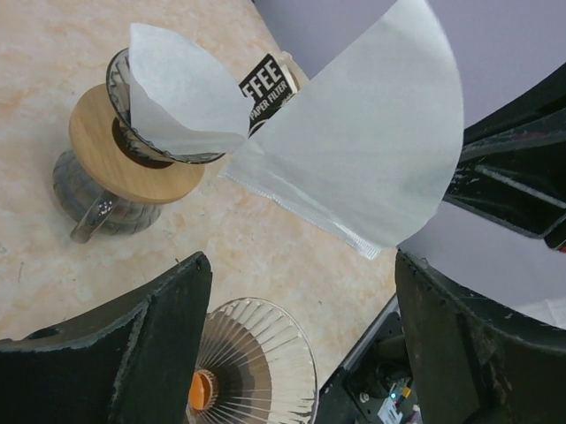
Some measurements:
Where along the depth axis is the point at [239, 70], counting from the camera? 67.3 cm.
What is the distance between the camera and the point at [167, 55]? 30.8 cm.
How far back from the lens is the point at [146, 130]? 27.8 cm.
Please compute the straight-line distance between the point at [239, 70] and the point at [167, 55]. 38.5 cm.
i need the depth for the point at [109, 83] 27.6 cm.
